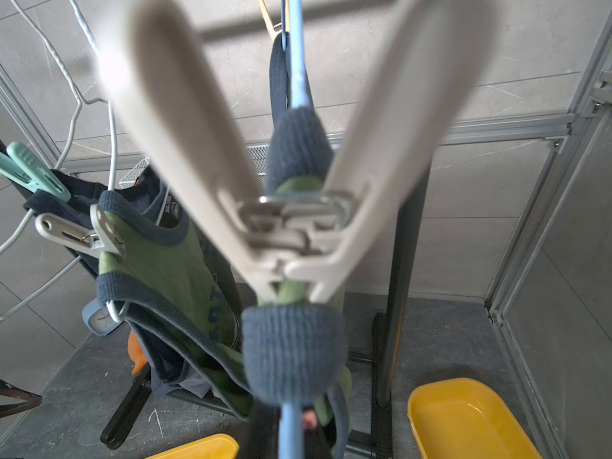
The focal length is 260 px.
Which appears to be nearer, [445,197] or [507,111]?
[507,111]

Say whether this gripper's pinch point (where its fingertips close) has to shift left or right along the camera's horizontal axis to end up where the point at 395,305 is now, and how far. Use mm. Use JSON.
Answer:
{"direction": "right", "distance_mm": 115}

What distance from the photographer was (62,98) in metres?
0.59

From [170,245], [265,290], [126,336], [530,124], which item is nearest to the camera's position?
[265,290]

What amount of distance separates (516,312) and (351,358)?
0.40 m

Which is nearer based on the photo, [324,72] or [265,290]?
[265,290]

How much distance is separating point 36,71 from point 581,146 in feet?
3.65

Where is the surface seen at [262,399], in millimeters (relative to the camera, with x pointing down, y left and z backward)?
(39, 11, -62)

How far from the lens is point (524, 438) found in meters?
0.44

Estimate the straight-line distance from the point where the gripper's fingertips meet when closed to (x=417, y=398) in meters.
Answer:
0.53

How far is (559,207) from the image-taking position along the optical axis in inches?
20.44

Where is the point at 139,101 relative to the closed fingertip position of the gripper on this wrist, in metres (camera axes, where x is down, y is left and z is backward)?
(-0.069, 0.019, 0.057)

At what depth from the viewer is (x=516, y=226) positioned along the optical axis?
59.0 cm

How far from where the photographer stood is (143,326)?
188 millimetres

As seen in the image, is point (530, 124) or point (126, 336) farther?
point (126, 336)

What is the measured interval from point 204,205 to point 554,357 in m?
0.73

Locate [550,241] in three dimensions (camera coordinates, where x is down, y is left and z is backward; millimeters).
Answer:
(22, -478, -540)

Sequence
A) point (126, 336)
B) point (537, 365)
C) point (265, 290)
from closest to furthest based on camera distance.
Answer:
point (265, 290) → point (537, 365) → point (126, 336)

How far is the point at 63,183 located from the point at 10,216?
0.68 m

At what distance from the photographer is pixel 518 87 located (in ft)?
1.48

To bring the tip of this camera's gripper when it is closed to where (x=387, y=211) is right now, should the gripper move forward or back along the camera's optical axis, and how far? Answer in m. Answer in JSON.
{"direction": "back", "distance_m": 0.038}

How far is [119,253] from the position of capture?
0.548ft

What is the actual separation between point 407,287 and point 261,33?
1.502 ft

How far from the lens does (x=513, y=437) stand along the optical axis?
0.46 metres

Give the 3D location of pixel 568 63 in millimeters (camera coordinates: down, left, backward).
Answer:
(-235, -398, -423)

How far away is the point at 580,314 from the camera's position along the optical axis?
0.48 m

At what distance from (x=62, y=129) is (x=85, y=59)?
0.23 metres
